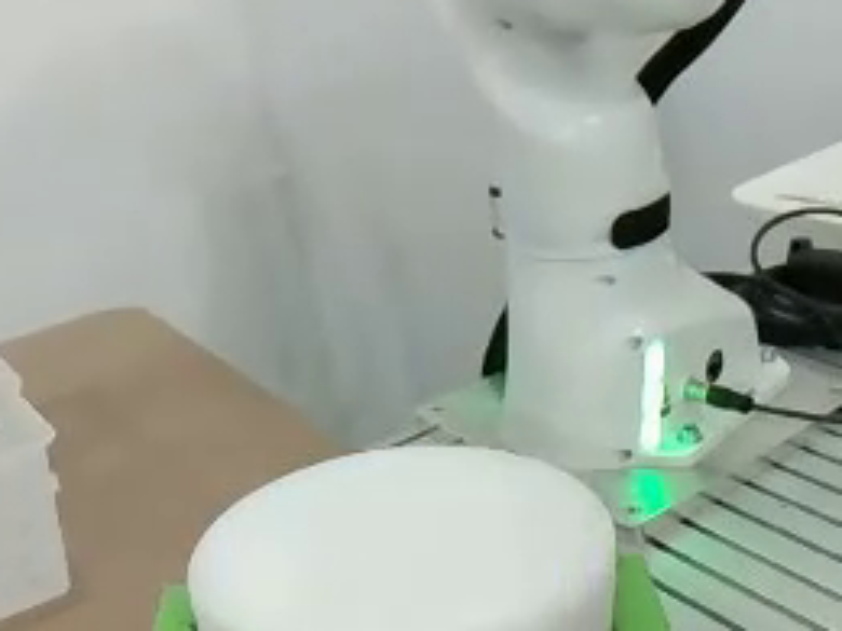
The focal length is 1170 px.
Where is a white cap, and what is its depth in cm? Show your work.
Pixel: (399, 603)
Edges: (195, 605), (610, 605)
Size in pixels = 610 − 195 = 415 px
Actual size ≈ 4.6 cm
Depth = focal length × actual size ÷ size in pixels = 1170 × 4.6 ÷ 415 = 13.0 cm
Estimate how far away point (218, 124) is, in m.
1.418
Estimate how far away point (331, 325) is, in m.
1.552
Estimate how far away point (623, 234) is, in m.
0.721
